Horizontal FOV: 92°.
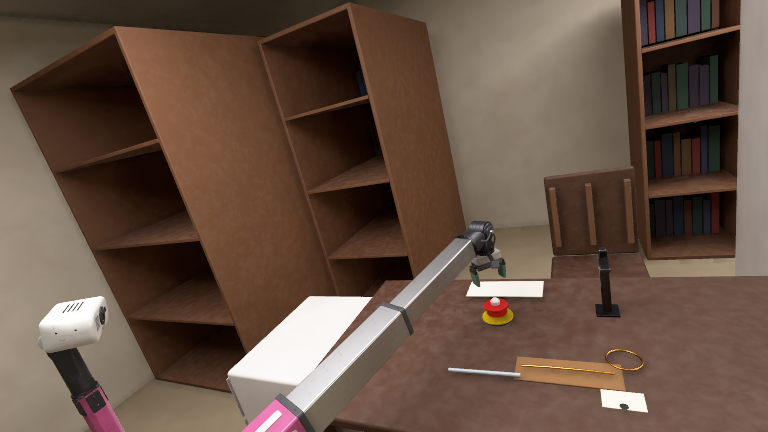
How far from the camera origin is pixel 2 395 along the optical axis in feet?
7.293

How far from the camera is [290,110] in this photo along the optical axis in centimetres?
273.5

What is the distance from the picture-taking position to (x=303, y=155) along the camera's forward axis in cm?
282.0

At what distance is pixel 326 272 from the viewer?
10.062 ft

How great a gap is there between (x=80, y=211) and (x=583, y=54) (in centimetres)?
417.0

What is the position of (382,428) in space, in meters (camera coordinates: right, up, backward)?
(-0.004, -0.603, -1.060)

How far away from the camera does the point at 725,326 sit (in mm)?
1100

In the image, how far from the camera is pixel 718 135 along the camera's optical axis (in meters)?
2.693

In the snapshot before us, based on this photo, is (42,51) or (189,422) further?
(42,51)

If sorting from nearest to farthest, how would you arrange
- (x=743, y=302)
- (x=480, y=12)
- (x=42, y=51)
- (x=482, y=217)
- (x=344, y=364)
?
1. (x=344, y=364)
2. (x=743, y=302)
3. (x=42, y=51)
4. (x=480, y=12)
5. (x=482, y=217)

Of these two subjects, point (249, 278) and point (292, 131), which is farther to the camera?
point (292, 131)

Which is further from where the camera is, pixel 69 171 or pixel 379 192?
pixel 379 192

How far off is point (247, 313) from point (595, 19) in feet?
11.800

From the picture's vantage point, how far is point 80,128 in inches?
103.69

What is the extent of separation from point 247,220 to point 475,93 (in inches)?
102.55

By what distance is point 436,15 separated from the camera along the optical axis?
3673mm

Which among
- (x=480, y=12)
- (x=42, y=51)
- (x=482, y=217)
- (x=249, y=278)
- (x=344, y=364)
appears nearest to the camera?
(x=344, y=364)

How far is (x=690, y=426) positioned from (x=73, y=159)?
11.277ft

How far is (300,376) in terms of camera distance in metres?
1.394

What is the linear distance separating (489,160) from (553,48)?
46.06 inches

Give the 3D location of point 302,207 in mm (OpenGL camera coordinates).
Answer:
(-627, 65, -2875)

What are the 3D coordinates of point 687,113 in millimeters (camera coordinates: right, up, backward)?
(2136, 721, -2631)

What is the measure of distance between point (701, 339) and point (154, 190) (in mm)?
3467
